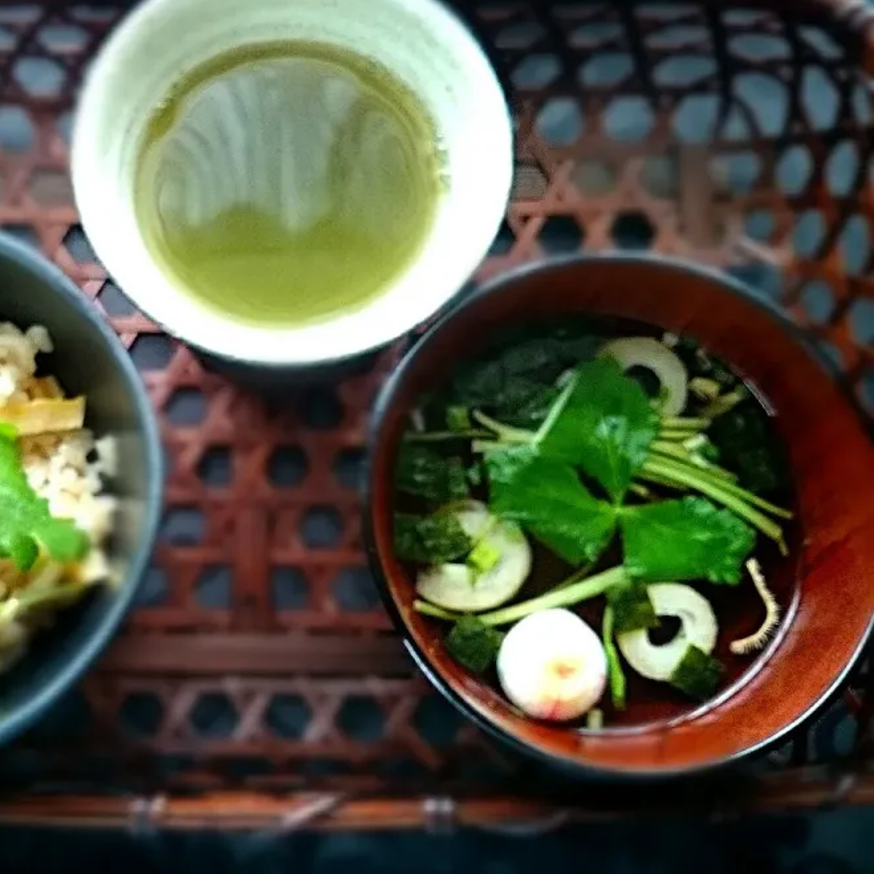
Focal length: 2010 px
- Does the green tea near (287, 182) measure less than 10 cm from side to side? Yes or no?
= yes
